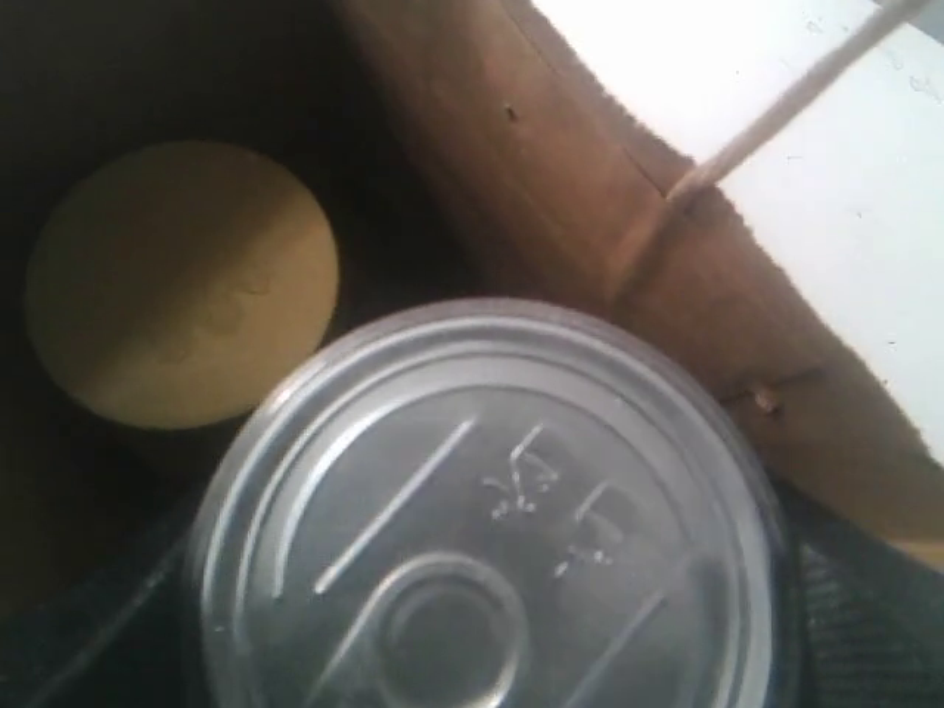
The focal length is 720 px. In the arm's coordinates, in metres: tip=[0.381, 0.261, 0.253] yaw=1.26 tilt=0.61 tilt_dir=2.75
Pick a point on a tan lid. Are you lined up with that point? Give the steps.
Tan lid: pixel (185, 280)
Going straight down, the gripper lands at: (432, 513)
Error right in the picture ≈ -0.079 m
Error up in the picture ≈ 0.065 m
Picture right, in the arm's axes = (cos(yaw), sin(yaw)) = (cos(1.26), sin(1.26)) = (0.306, 0.952)
Picture up, in the arm's axes = (-sin(yaw), cos(yaw)) = (-0.952, 0.306)
Move = error right × picture right + error up × picture up = -0.079 × (0.306, 0.952) + 0.065 × (-0.952, 0.306) = (-0.086, -0.055) m
Target = tip + move = (0.381, 0.261) + (-0.086, -0.055) = (0.295, 0.206) m
Distance to move = √((-0.086)² + (-0.055)²) = 0.102 m
Lined up (within 0.02 m)? 0.102 ≥ 0.02, so no
